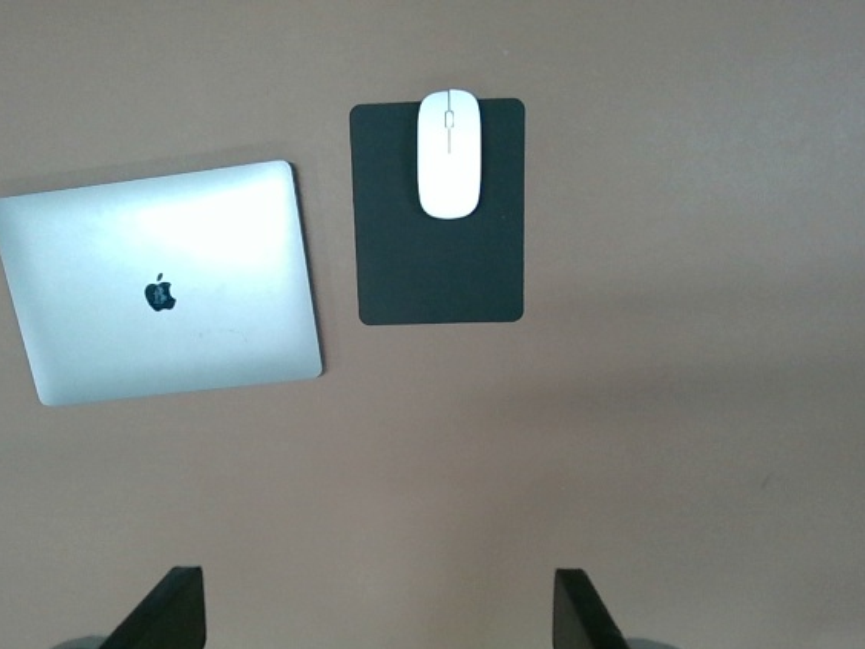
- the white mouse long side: 11.4 cm
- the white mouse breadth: 5.8 cm
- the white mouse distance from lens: 53.9 cm
